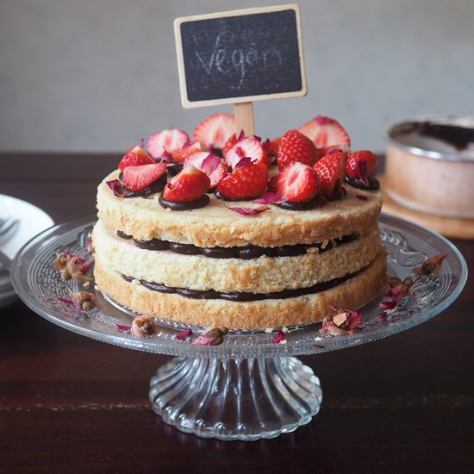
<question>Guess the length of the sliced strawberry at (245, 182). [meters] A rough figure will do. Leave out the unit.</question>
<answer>0.03</answer>
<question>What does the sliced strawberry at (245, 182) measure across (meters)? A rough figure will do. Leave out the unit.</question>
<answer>0.02</answer>
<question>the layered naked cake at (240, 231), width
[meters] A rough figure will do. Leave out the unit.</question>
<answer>0.18</answer>
